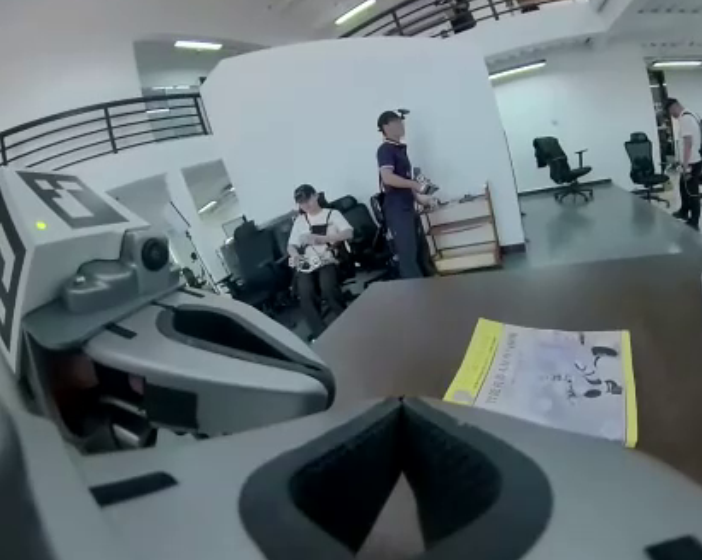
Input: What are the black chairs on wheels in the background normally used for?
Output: They are normally used for sitting on, usually at a desk.
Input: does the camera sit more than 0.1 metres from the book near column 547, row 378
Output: Yep.
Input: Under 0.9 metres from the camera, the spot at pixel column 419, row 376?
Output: Yep.
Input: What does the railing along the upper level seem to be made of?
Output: Dark-painted metal
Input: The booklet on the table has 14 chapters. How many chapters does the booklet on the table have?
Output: 14 chapters
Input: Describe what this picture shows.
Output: A gripper is held over a dark tabletop with a yellow-edged booklet on it, while people and office chairs are visible in a white-walled room behind.
